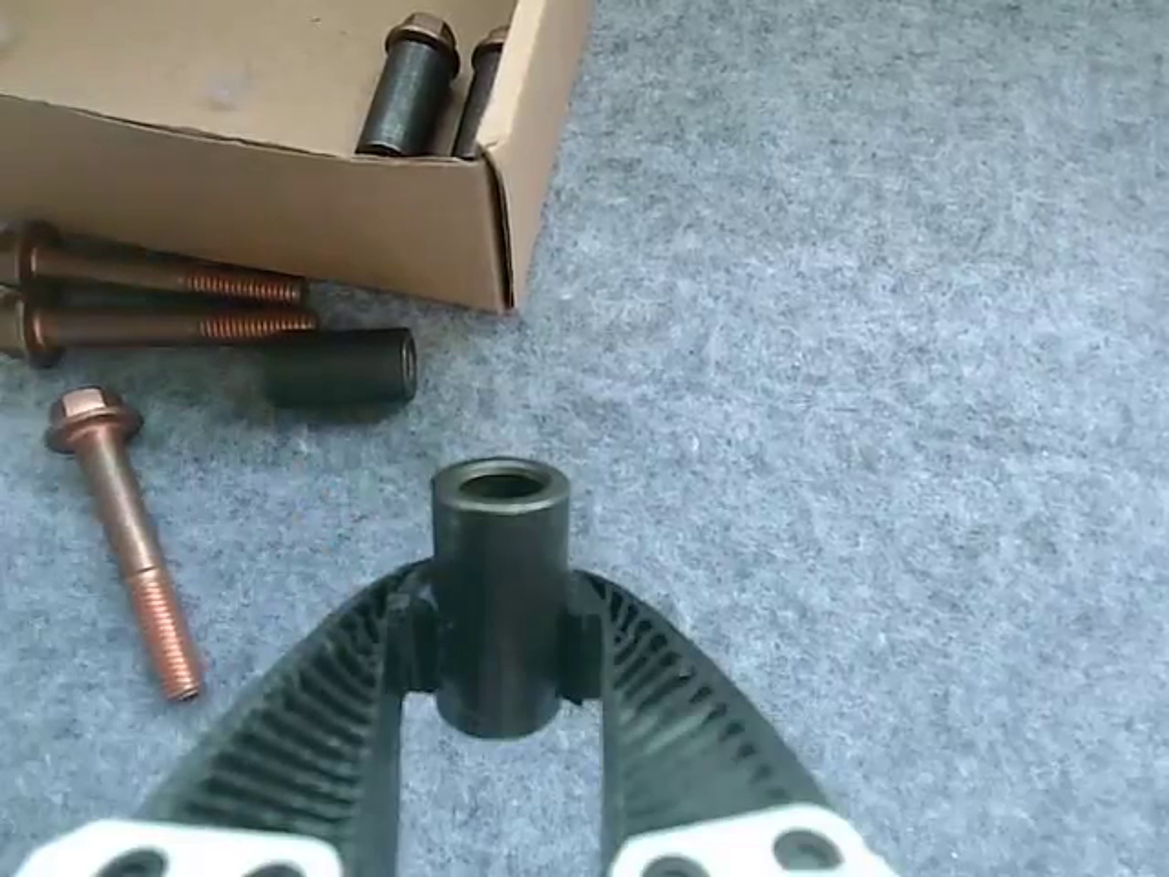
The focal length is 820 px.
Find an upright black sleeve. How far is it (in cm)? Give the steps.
Position in the image: (499, 589)
Edges: (435, 598), (567, 598)
Size in the image = 567 - 435 = 132 px
Physical size ~ 1.8 cm
Distance from the camera = focal length * physical size / size in the image = 820 * 1.8 / 132 = 11.2 cm
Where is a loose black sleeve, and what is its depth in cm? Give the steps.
Position in the image: (338, 369)
Edges: (338, 331), (339, 407)
Size in the image = sqrt((339 - 338)**2 + (407 - 331)**2) = 76 px
Physical size ~ 1.8 cm
Distance from the camera = focal length * physical size / size in the image = 820 * 1.8 / 76 = 19.4 cm
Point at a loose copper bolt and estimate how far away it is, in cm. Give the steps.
Position in the image: (130, 517)
Edges: (74, 391), (197, 655)
Size in the image = sqrt((197 - 74)**2 + (655 - 391)**2) = 291 px
Physical size ~ 6.9 cm
Distance from the camera = focal length * physical size / size in the image = 820 * 6.9 / 291 = 19.4 cm
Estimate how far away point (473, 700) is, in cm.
11.5
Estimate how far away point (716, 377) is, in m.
0.214
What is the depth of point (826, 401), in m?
0.212
